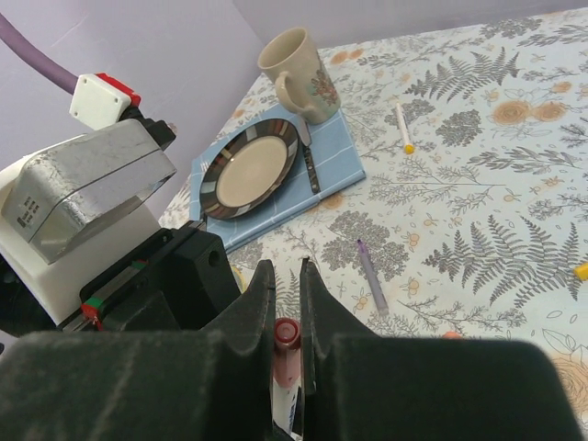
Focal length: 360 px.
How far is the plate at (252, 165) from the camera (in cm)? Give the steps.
Actual size ~ 22.1 cm
Edge pixels: (204, 213), (292, 125)
Size in the image = sqrt((292 - 204)**2 + (213 - 125)**2) = 124 px
Distance = focal length * actual size / size in the image = 360 * 22.1 / 124 = 64.2 cm
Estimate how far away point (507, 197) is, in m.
0.392
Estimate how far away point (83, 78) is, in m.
0.134
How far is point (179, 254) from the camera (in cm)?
15.7
